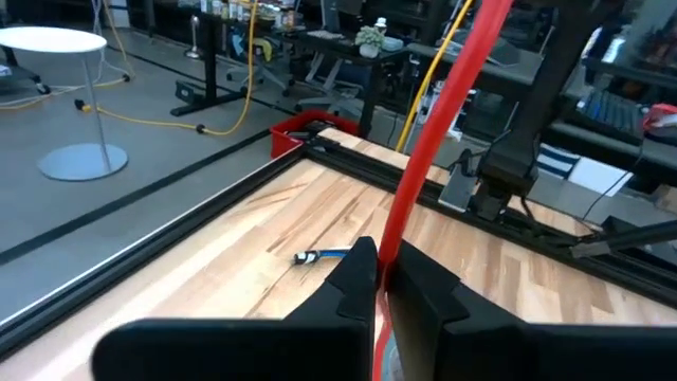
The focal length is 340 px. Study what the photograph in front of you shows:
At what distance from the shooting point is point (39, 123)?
227.1 cm

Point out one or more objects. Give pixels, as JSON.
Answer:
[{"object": "single red strand", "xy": [394, 249]}]

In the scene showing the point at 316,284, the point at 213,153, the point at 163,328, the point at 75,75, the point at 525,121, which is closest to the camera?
the point at 163,328

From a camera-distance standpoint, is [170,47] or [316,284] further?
[170,47]

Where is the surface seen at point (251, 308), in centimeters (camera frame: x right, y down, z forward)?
(-10.4, 13.1, 39.2)

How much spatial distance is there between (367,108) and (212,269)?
213.8 centimetres

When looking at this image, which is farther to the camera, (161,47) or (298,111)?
(161,47)

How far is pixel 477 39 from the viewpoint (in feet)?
0.219

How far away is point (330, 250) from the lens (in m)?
0.476

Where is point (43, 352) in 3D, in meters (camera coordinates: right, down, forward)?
(-0.273, 0.146, 0.311)

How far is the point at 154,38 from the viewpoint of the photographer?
14.941ft

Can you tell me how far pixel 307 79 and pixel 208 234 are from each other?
117.10 inches

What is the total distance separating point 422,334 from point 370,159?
2.197 feet

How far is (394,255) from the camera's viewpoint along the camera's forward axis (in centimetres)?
8.9

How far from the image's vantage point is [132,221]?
1674 millimetres

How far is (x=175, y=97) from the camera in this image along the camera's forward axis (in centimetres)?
306.7

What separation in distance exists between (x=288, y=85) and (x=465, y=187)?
124.46 inches

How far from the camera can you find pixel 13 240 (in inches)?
56.77
